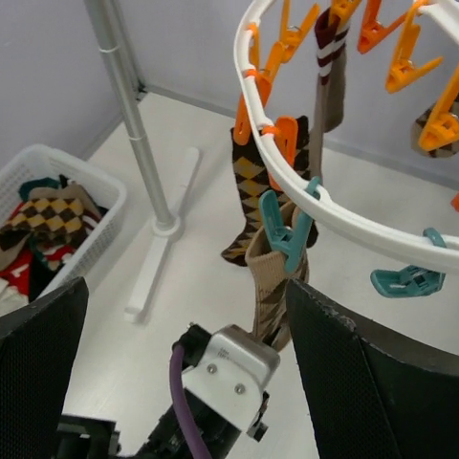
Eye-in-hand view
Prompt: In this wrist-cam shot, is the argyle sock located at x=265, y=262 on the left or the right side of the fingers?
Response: Right

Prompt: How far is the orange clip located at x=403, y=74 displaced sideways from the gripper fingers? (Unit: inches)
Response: Right by 6.4 inches

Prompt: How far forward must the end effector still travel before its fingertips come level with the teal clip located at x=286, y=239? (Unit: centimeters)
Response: 7.0 centimeters

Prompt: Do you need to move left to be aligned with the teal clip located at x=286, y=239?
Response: Nope

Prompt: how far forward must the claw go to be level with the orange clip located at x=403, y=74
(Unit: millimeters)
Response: 192 millimeters

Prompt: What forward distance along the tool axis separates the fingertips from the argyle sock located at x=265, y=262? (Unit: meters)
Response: 0.063 meters

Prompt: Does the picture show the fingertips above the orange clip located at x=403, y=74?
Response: Nope

